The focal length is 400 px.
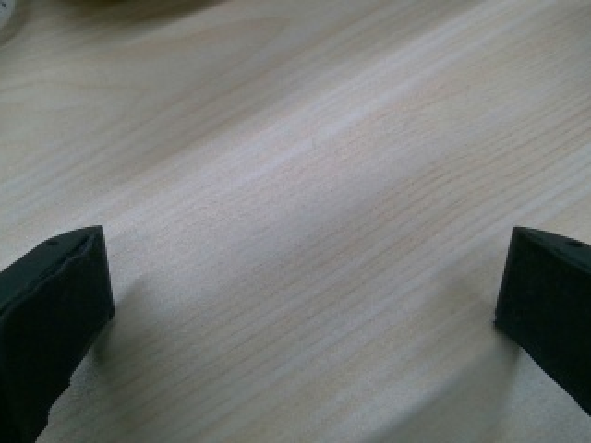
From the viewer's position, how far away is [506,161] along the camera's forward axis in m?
0.120

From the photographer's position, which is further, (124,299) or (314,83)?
(314,83)

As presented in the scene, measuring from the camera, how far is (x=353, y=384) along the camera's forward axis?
0.091 meters

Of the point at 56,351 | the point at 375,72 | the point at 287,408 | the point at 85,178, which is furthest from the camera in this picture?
the point at 375,72

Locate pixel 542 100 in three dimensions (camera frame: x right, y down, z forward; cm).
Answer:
(7.7, -3.8, 13.1)

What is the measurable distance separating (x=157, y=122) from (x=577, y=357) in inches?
4.56

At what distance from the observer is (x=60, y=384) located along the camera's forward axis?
0.065m

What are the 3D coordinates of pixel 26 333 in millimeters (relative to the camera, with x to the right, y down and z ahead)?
(-41, 17, 58)

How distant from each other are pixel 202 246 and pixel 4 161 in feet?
0.218

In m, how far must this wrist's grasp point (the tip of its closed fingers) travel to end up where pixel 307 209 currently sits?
0.012

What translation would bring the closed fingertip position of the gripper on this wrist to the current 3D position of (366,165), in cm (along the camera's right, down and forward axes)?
(1.9, -2.4, 0.3)

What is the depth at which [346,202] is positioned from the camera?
4.40 inches

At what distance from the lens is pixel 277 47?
0.447 ft

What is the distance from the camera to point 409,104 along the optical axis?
0.128 meters

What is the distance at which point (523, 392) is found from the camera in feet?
0.304

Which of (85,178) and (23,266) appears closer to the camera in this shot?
(23,266)

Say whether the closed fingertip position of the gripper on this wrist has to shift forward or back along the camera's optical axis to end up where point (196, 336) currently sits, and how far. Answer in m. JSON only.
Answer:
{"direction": "back", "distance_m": 0.020}

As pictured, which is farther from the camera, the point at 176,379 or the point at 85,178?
the point at 85,178

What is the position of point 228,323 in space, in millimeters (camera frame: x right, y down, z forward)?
(-16, 25, 96)

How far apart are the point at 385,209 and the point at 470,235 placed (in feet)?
0.075

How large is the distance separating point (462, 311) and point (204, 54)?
0.111m

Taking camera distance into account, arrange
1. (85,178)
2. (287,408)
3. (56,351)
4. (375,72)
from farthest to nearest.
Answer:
(375,72), (85,178), (287,408), (56,351)

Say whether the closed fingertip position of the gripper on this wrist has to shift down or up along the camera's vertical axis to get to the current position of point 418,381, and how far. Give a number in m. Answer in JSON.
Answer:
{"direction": "down", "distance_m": 0.029}

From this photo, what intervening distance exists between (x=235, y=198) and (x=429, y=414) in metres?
0.070

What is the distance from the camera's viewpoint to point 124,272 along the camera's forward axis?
100 mm

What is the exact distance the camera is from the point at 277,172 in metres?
0.115
